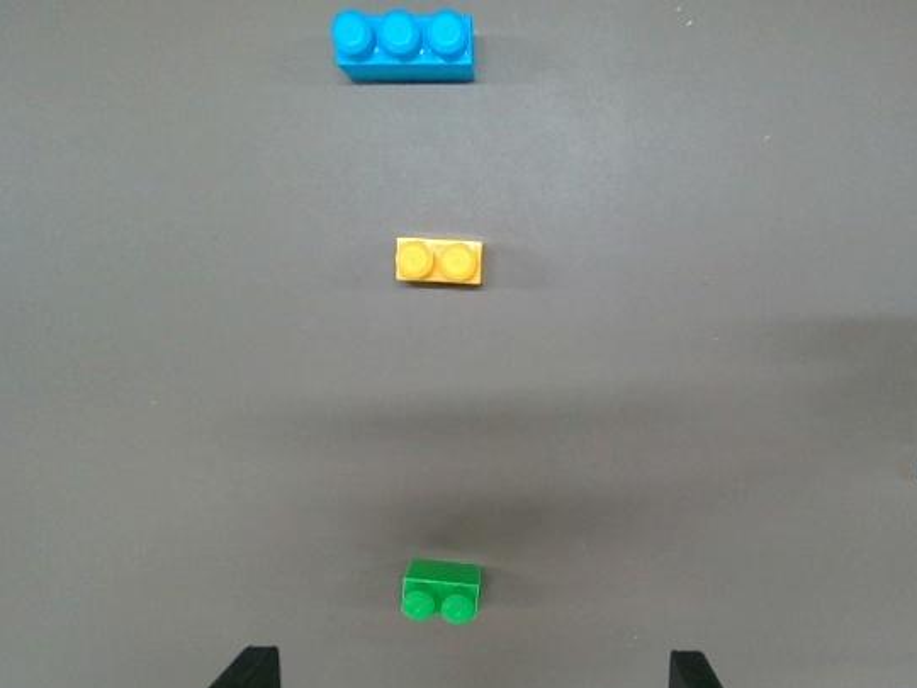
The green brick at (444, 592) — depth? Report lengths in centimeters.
53.8
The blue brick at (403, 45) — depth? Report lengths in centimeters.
43.8
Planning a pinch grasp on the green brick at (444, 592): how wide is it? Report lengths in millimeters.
62
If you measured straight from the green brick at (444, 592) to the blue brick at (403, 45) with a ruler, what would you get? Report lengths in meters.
0.405
